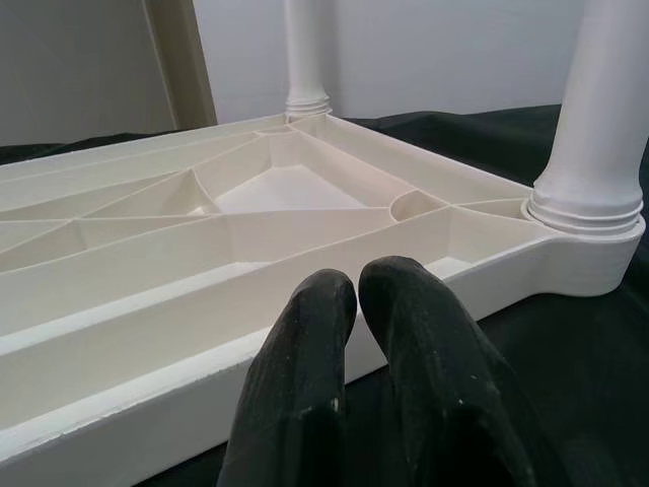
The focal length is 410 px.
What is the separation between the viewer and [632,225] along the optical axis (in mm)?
179

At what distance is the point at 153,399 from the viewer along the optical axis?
114mm

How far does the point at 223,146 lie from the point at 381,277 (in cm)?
30.3

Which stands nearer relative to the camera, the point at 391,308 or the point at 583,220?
the point at 391,308

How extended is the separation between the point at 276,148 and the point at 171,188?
0.395 ft

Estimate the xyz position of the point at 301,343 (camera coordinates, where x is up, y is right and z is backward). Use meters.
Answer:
(-0.017, -0.004, -0.066)

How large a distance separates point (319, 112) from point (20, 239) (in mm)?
321

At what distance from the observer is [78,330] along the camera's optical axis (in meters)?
0.147

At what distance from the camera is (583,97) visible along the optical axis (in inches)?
6.86

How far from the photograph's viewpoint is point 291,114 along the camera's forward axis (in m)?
0.459

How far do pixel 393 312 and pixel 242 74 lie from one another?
1.482 feet

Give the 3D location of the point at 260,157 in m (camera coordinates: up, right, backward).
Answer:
(0.069, -0.055, -0.352)

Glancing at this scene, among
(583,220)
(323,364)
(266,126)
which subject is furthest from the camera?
(266,126)

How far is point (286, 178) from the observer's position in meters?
0.347

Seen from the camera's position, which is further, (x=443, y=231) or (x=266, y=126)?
(x=266, y=126)

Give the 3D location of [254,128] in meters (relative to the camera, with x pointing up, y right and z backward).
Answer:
(0.104, -0.066, -0.386)

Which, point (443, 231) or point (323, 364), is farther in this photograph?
point (443, 231)

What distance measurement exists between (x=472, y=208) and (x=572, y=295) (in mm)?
66

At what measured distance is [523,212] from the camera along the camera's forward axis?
19.8 cm

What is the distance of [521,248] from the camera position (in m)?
0.179

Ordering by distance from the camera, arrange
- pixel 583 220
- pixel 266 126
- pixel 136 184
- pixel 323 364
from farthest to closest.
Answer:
pixel 266 126 → pixel 136 184 → pixel 583 220 → pixel 323 364

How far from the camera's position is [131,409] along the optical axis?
0.112m

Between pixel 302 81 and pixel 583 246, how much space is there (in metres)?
0.361
